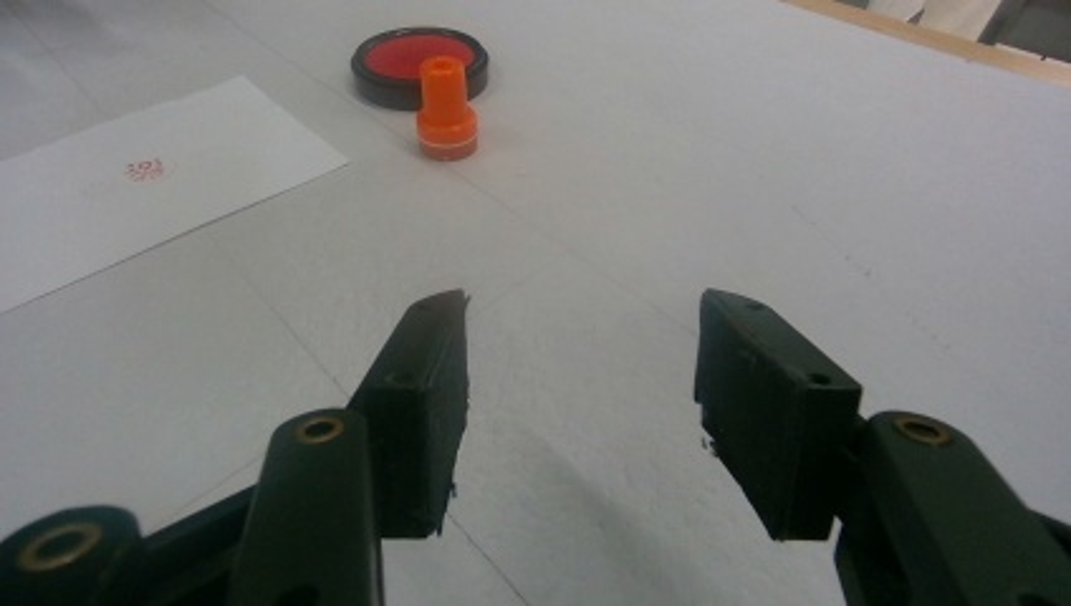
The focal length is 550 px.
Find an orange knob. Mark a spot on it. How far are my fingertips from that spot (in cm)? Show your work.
Where the fingertips would meet: at (577, 334), depth ≈ 11.2 cm
Orange knob: at (448, 117), depth ≈ 22.5 cm
Ahead = object depth − fingertip depth = 22.5 − 11.2 = 11.3 cm
Right of the fingertips ≈ -4.4 cm
Down from the fingertips ≈ -8.3 cm
Total distance = √(ahead² + right² + down²) = √(11.3² + (-4.4)² + (-8.3)²) = 14.7 cm
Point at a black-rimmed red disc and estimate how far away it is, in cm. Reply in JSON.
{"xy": [392, 54], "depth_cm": 28.0}
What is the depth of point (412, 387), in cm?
7.0
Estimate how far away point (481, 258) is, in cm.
19.7
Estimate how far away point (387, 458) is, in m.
0.072
